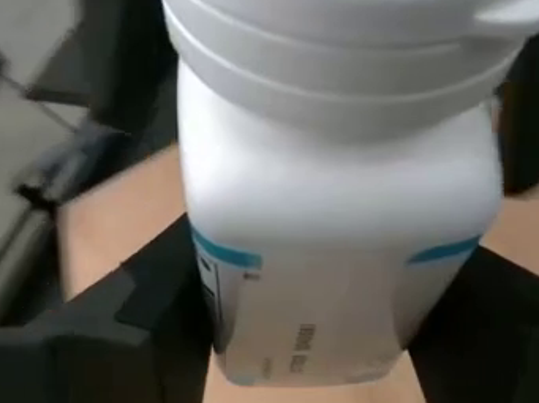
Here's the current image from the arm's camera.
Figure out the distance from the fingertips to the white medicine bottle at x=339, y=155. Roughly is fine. 0.06 meters
